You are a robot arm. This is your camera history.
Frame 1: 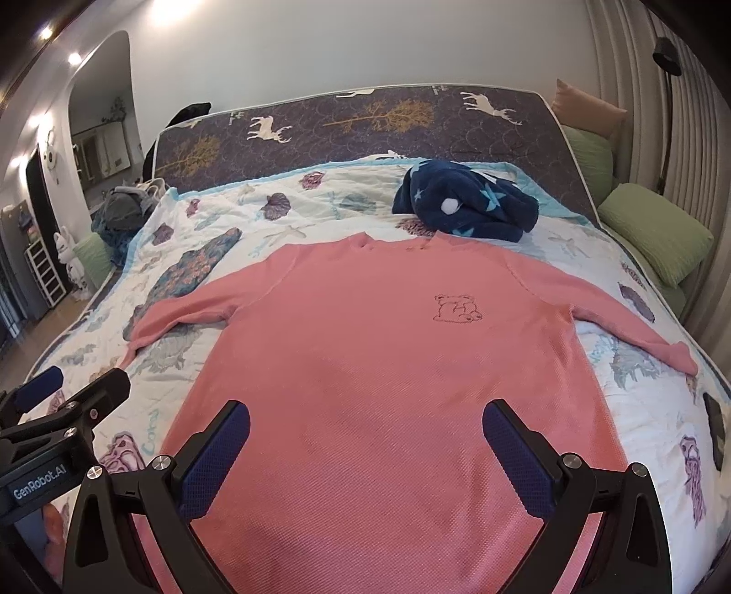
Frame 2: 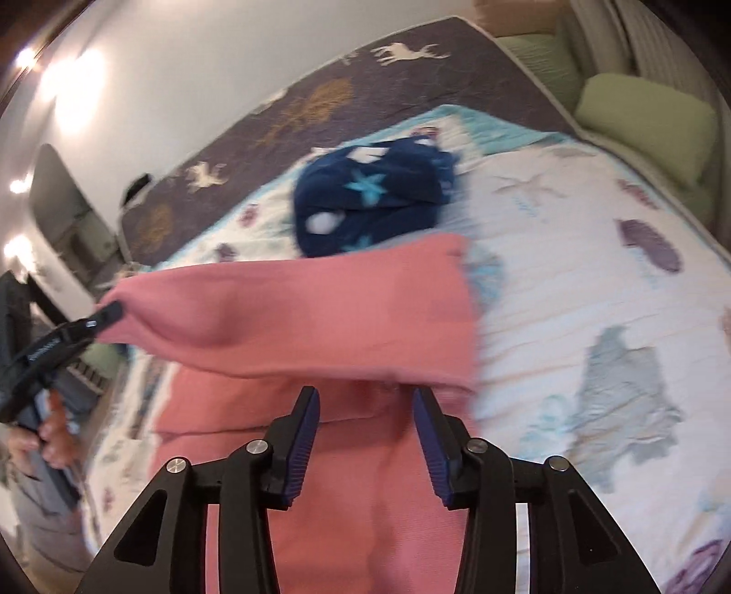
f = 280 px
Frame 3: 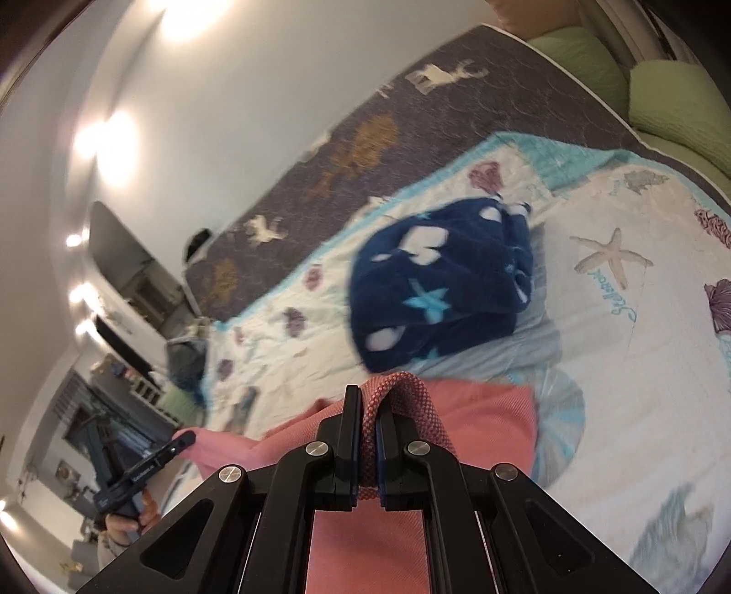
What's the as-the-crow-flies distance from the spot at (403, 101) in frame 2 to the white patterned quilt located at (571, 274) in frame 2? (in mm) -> 789
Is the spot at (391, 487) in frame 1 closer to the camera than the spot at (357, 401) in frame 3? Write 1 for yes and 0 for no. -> 0
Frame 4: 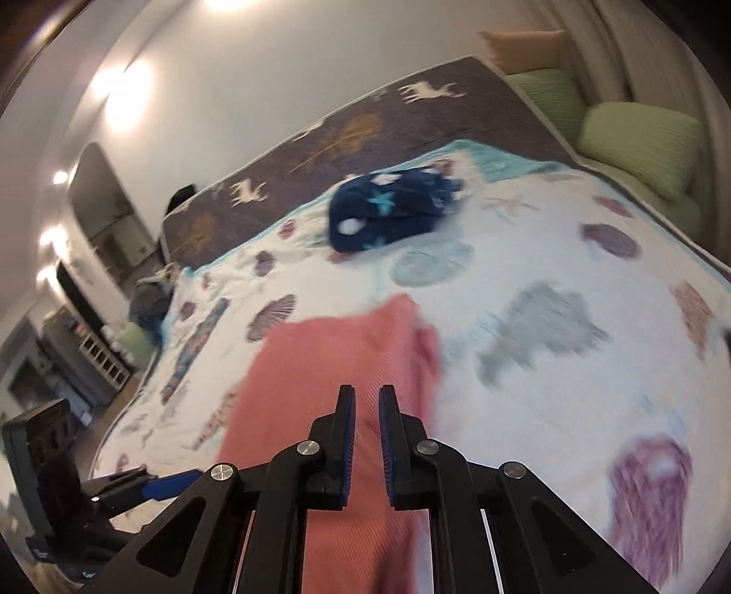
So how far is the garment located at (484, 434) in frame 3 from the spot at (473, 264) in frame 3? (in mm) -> 140
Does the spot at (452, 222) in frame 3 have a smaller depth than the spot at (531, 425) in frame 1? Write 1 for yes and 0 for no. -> 0
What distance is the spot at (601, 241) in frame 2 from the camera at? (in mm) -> 217
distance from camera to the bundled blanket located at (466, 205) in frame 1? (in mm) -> 400
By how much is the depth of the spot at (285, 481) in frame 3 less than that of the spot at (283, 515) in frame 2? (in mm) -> 89
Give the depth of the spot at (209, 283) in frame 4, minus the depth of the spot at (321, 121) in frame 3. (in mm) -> 183
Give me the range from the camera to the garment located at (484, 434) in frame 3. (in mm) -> 192
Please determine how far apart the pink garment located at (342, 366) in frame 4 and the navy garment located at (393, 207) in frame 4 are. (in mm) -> 287
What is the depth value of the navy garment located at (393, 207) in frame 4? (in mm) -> 409
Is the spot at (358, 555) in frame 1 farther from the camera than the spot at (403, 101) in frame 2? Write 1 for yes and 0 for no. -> 0
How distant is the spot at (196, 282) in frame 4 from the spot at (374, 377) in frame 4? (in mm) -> 1329
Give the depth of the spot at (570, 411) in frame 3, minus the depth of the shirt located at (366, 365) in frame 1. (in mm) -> -77
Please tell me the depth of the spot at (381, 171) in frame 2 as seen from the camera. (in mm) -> 267
